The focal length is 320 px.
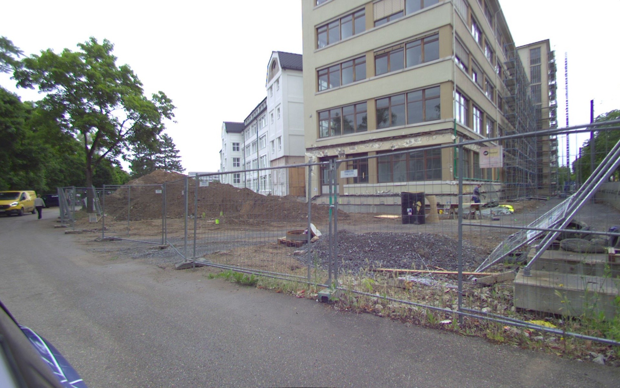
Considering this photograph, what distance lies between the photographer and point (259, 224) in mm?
16463

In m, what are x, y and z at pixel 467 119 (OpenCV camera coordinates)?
(13.59, -5.96, 27.00)

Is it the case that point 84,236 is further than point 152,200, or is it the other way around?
point 152,200

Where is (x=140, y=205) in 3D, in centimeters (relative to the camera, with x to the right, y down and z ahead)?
(-1144, 85, 2246)

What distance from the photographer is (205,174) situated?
6612 millimetres

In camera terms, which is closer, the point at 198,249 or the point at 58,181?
the point at 198,249

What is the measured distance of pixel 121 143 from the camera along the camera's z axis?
23.8 meters

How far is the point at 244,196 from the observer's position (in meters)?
22.1

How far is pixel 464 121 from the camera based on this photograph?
1024 inches

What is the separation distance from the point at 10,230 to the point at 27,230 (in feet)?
3.82

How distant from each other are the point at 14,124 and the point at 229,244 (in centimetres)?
2720

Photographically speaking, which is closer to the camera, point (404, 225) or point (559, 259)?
point (559, 259)

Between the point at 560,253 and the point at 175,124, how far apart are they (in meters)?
23.5

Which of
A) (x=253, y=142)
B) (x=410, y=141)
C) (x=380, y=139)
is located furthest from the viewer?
(x=253, y=142)

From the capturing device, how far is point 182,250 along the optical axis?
979 centimetres

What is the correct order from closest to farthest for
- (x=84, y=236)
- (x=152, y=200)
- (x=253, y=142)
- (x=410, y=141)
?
(x=84, y=236), (x=152, y=200), (x=410, y=141), (x=253, y=142)

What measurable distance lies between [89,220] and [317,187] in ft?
58.1

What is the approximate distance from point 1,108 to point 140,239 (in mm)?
23234

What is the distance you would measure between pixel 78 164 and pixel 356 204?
58.3 meters

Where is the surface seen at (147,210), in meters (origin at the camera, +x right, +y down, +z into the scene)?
(-10.38, 1.11, 21.18)

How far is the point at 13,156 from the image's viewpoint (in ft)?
92.3

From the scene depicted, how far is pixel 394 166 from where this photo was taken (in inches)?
1171

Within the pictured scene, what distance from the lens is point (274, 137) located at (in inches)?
1768
